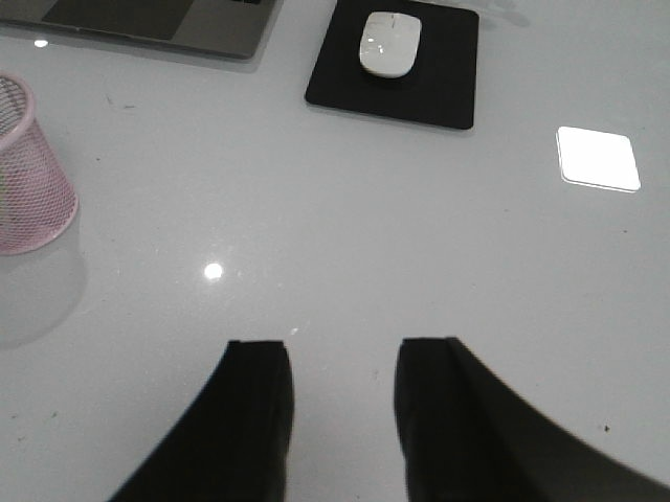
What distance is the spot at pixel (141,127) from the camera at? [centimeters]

~46.6 cm

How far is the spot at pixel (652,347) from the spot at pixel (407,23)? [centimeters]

~38.4 cm

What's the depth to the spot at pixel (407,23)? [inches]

~21.6 in

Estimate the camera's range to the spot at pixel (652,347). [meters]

~0.367 m

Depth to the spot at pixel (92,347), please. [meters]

~0.341 m

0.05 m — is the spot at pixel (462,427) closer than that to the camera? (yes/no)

no

